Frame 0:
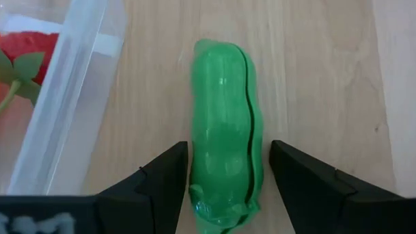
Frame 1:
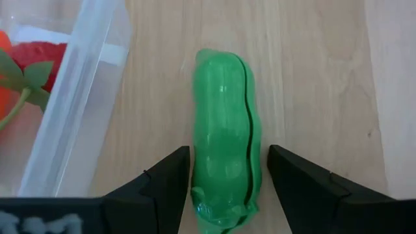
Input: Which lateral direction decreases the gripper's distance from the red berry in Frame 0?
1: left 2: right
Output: 1
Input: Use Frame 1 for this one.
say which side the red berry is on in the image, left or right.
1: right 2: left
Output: 2
